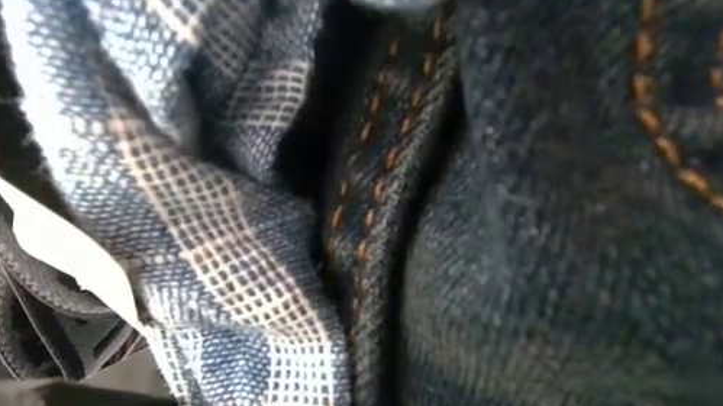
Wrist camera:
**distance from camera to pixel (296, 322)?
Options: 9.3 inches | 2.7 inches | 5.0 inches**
2.7 inches

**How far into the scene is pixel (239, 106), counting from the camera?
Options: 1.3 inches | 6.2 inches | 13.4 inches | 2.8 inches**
2.8 inches

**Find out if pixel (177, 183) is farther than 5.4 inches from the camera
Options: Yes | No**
No

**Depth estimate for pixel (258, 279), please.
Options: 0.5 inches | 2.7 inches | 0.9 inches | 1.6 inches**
2.7 inches

